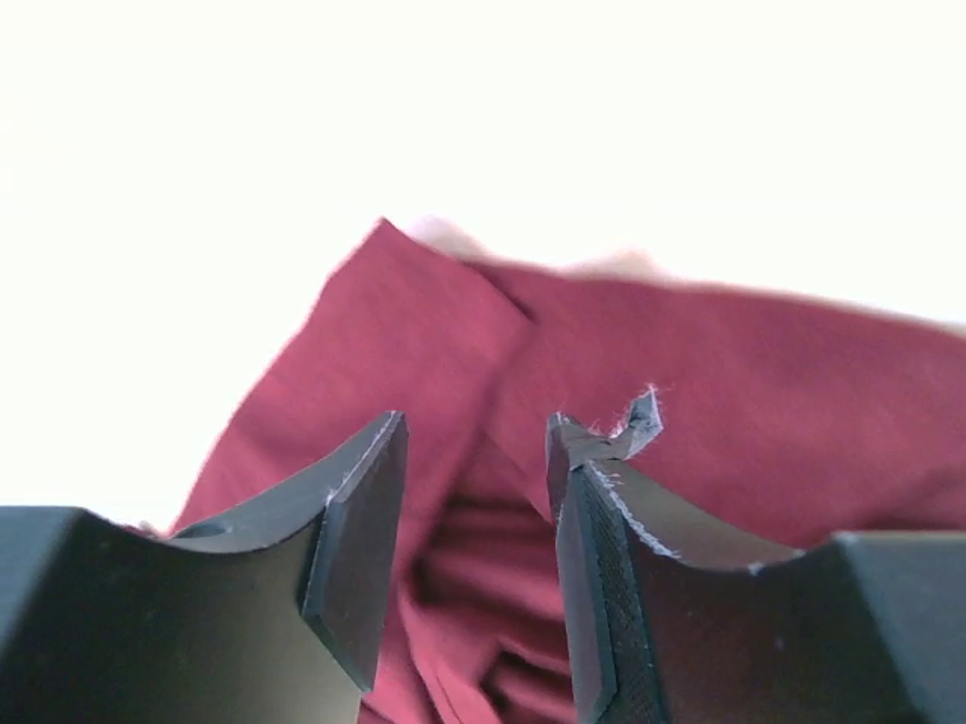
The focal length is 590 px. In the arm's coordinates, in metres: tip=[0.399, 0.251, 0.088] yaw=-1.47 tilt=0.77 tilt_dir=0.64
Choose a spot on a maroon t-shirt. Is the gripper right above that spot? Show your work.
Maroon t-shirt: pixel (812, 415)
Going straight down, the gripper lands at: (558, 375)
Offset right in the image ≈ 0.078 m
Offset up in the image ≈ -0.003 m
Image right, in the arm's axes = (cos(yaw), sin(yaw)) = (cos(-1.47), sin(-1.47)) = (0.101, -0.995)
Image up, in the arm's axes = (-sin(yaw), cos(yaw)) = (0.995, 0.101)
Move = offset right · image right + offset up · image up = 0.078 · (0.101, -0.995) + (-0.003) · (0.995, 0.101) = (0.005, -0.078) m
Target = tip + move = (0.399, 0.251) + (0.005, -0.078) = (0.404, 0.173) m
Length of the move = √(0.005² + (-0.078)²) = 0.078 m
Lined up (within 0.02 m)? 0.078 ≥ 0.02, so no
